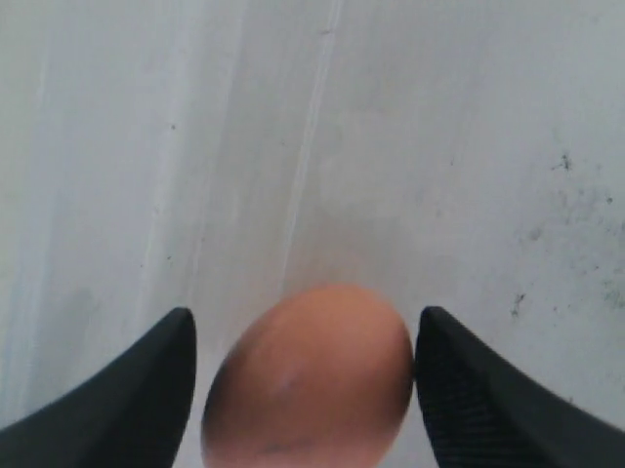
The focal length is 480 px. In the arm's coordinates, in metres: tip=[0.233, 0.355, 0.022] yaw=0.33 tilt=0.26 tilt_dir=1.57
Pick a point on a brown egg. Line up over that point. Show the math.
Brown egg: at (311, 390)
Spot straight below the gripper: (308, 340)
Offset right in the picture: about -0.002 m
Offset up in the picture: about -0.002 m
Picture right, in the arm's axes = (cos(yaw), sin(yaw)) = (cos(0.33), sin(0.33)) = (0.946, 0.324)
Picture up, in the arm's axes = (-sin(yaw), cos(yaw)) = (-0.324, 0.946)
Move = offset right * picture right + offset up * picture up = -0.002 * (0.946, 0.324) + (-0.002) * (-0.324, 0.946) = (-0.001, -0.003) m
Goal = tip + move = (0.233, 0.355) + (-0.001, -0.003) = (0.232, 0.352) m
Distance to move = sqrt((-0.001)^2 + (-0.003)^2) = 0.003 m
Already lined up (within 0.02 m)? 0.003 < 0.02, so yes
